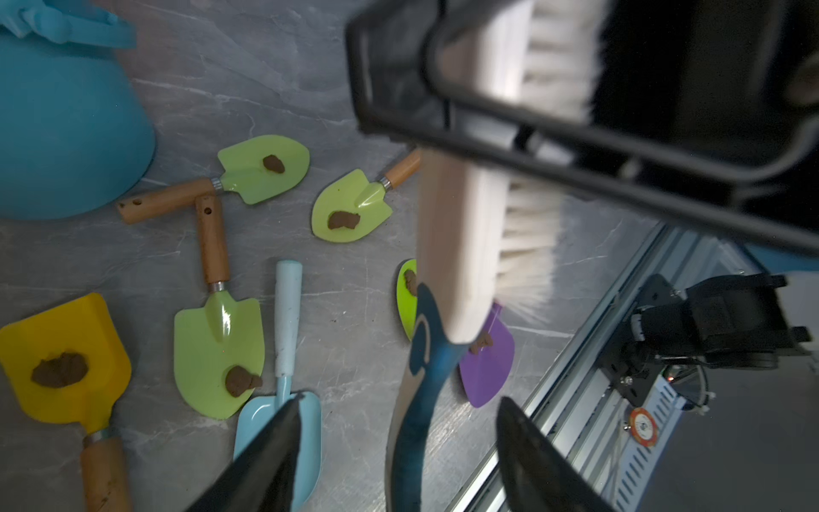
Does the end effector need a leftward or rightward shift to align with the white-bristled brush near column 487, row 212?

Right!

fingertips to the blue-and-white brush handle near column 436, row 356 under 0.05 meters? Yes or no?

yes

